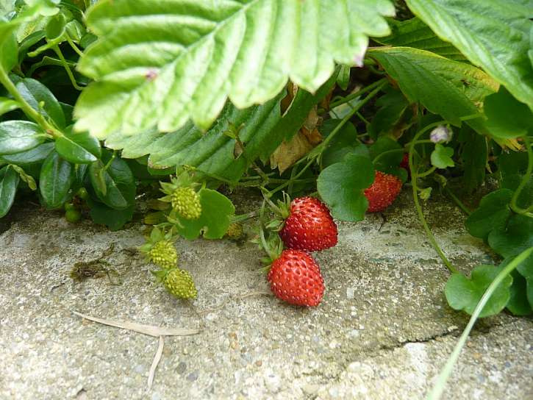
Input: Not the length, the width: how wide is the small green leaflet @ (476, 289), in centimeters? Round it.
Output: 2 centimeters.
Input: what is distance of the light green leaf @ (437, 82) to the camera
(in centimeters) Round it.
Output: 25 centimeters.
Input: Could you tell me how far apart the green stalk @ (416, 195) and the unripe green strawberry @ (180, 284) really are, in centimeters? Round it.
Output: 9 centimeters.
